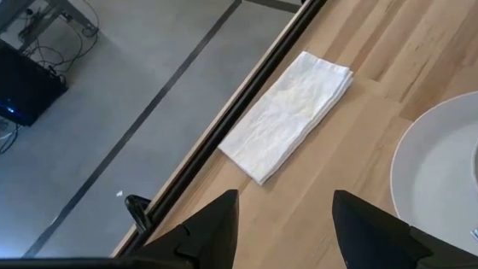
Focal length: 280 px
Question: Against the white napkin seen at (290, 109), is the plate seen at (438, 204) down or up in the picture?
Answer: down

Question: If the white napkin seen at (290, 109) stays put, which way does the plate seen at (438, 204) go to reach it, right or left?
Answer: left

